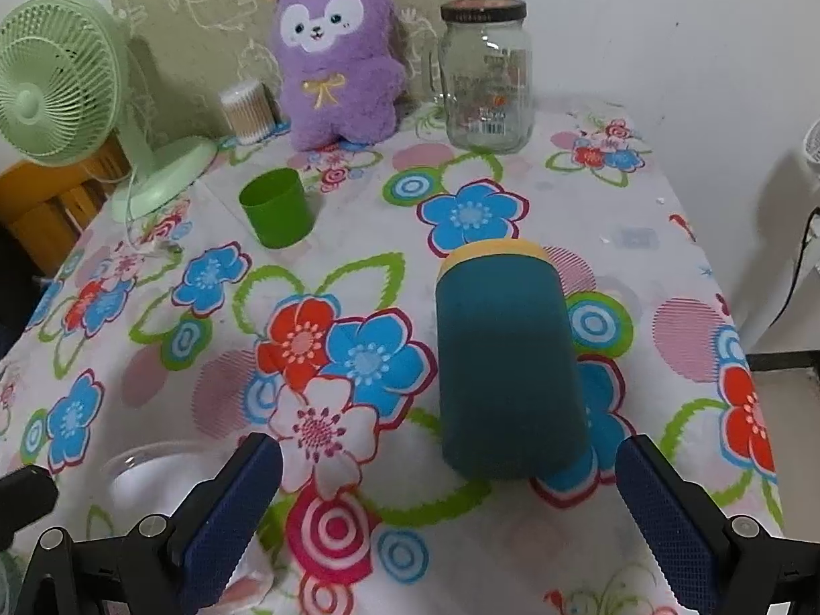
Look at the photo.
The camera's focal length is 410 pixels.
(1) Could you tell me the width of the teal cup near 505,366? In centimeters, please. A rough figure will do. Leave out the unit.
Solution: 6
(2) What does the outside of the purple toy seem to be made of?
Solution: Soft, fluffy plush fabric
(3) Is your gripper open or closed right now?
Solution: My gripper is open, with its two fingers spread well apart.
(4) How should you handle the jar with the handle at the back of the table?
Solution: Grip it gently but securely and set it down softly, since it looks like glass and could break.
